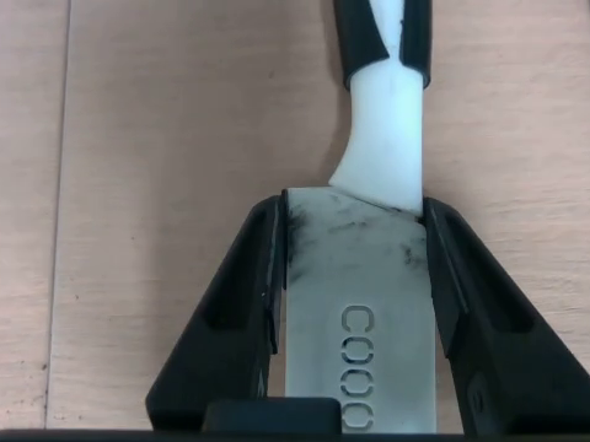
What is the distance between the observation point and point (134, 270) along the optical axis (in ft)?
0.51

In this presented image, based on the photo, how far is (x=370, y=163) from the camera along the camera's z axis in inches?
4.84

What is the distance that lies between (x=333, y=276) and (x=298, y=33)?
0.10m

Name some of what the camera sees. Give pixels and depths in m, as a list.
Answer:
- knife [358,283]: 0.118 m

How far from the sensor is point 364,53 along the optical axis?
12.5cm

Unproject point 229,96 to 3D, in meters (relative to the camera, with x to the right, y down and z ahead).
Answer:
(-0.025, -0.049, 0.159)

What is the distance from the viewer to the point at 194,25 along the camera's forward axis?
0.16m

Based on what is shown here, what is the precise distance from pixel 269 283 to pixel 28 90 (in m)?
0.14

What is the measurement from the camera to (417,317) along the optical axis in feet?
0.38

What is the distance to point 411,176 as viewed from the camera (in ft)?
0.40

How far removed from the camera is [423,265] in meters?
0.12

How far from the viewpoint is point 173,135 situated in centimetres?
16.2

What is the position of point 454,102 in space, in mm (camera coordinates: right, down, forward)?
(56, -42, 138)

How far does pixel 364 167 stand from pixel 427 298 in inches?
1.71

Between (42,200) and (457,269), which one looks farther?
(42,200)

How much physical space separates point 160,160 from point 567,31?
0.16 metres

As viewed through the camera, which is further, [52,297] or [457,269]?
[52,297]

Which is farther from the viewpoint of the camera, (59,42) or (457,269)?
(59,42)
